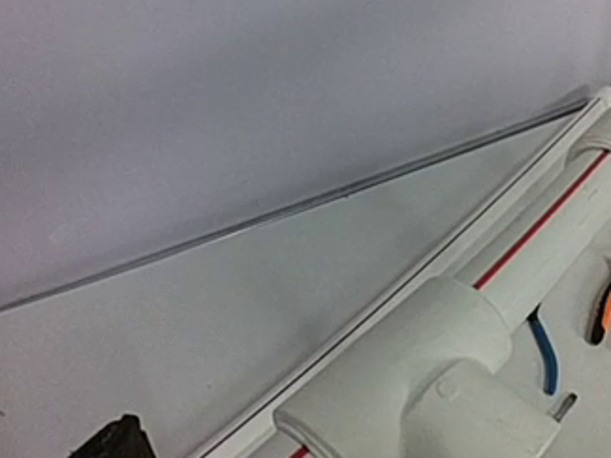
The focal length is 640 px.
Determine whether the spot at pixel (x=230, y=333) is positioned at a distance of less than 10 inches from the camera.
no
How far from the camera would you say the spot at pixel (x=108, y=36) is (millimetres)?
Close to 537 millimetres.
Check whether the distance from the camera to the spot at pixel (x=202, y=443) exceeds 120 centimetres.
no
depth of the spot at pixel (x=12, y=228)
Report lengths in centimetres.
Depth: 62.5 centimetres.
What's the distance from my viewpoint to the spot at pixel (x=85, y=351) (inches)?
It's 24.9 inches away.
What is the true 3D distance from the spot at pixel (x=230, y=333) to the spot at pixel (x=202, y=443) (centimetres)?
About 12.5 centimetres.
